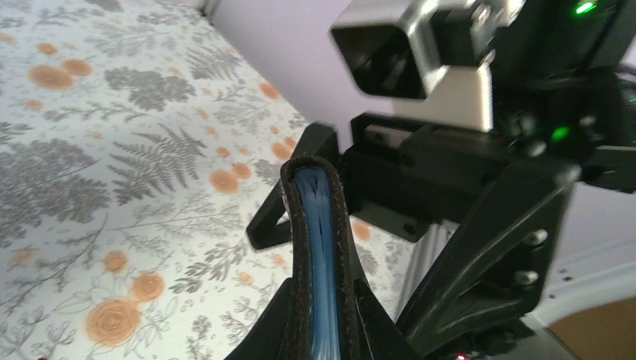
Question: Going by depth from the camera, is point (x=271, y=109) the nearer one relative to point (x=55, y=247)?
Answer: No

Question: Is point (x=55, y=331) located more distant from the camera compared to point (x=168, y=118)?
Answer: No

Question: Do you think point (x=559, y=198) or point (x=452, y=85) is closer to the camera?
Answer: Point (x=559, y=198)

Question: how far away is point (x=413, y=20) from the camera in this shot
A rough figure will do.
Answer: 12 cm

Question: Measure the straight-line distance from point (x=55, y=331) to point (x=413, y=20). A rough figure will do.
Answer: 33 cm

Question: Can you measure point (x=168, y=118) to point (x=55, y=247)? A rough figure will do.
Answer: 23 cm

